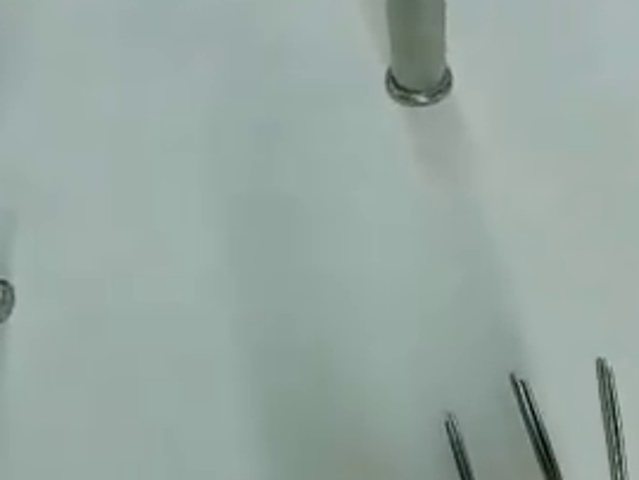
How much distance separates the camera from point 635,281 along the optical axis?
13.3 centimetres

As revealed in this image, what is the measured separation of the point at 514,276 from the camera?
142 millimetres

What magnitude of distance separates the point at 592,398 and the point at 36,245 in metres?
0.212

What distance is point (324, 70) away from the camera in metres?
0.196

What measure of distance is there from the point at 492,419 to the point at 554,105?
115 millimetres

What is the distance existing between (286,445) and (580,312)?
0.310ft

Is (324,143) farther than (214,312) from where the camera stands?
Yes

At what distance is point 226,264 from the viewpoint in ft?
0.541

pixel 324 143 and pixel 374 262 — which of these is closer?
pixel 374 262

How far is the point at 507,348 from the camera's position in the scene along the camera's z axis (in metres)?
0.133

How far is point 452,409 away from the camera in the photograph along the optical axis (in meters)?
0.129

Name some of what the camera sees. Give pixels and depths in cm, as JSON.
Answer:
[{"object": "upright metal pins", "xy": [414, 15], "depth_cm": 14.4}, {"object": "table", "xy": [160, 412], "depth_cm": 14.7}]

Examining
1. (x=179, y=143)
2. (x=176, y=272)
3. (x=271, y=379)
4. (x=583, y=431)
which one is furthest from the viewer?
(x=179, y=143)

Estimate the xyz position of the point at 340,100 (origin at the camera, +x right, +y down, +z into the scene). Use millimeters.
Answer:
(7, -53, 186)

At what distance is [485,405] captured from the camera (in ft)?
0.420

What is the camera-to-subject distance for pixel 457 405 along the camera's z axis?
5.11 inches

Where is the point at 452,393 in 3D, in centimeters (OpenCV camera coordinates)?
(3.6, 4.2, 13.1)

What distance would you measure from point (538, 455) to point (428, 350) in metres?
0.043
